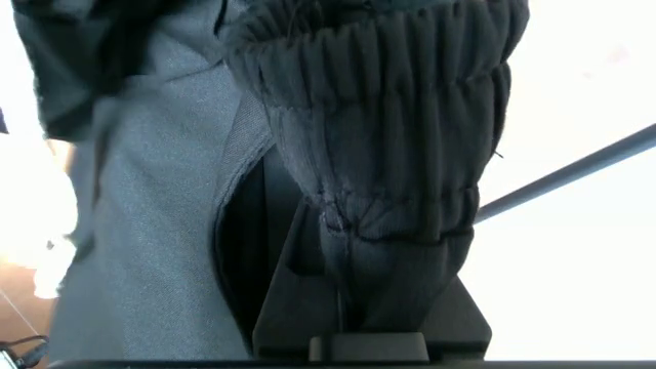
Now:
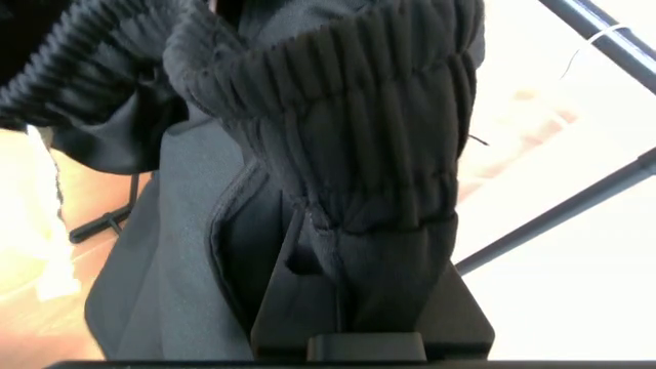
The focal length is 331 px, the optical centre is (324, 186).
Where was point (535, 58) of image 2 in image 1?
out of view
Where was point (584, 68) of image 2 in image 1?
out of view
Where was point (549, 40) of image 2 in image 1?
out of view
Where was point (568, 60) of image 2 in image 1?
out of view
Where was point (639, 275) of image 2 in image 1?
out of view
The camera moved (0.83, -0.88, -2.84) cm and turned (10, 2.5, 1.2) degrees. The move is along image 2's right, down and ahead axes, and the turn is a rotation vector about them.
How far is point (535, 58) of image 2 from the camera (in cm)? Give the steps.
Same point in image 1: out of view, so can't triangulate
Depth by eye ≈ 51.8 cm
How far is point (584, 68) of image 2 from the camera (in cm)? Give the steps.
Same point in image 1: out of view, so can't triangulate
Depth by eye ≈ 47.8 cm
